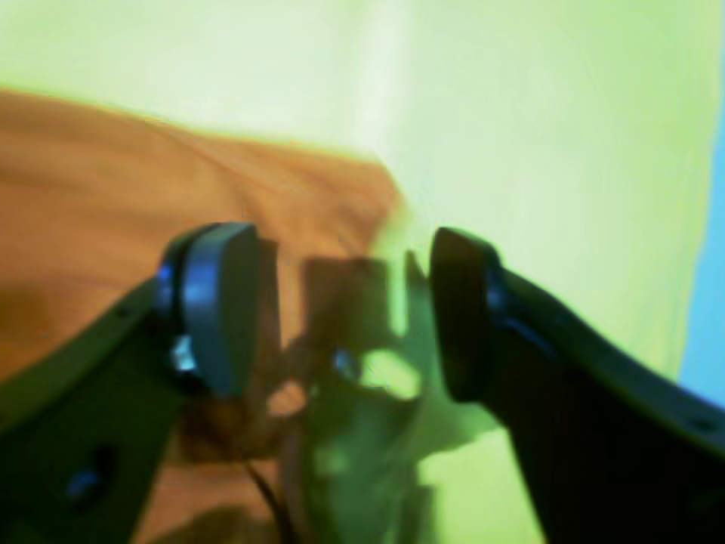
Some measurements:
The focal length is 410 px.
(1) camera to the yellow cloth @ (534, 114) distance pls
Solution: I'd estimate 20.3 centimetres.
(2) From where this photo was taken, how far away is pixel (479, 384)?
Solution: The depth is 9.3 centimetres.
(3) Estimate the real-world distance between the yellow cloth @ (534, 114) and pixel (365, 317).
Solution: My estimate is 13.1 centimetres.
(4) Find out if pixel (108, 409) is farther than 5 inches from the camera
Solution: No.
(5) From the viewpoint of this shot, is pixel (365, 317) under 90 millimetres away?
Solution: No.
